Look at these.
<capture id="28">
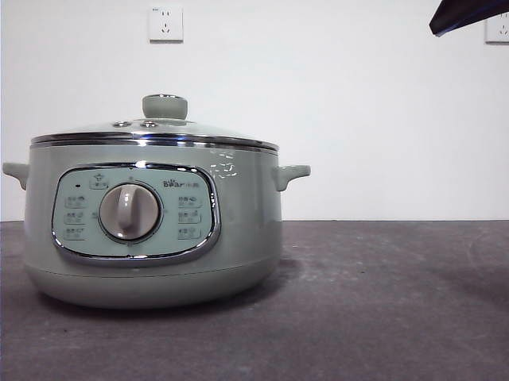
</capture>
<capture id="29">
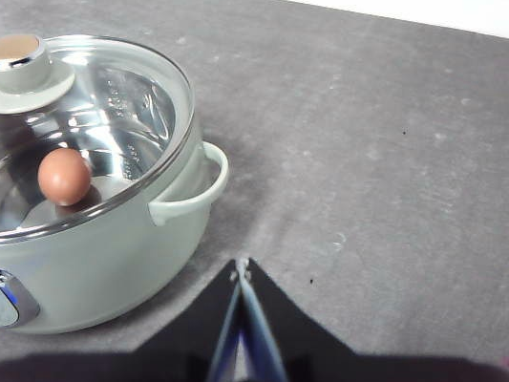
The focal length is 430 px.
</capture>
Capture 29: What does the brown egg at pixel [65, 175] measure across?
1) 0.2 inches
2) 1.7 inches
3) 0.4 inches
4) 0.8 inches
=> 2
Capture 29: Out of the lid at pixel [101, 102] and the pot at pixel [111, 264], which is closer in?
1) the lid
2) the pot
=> 2
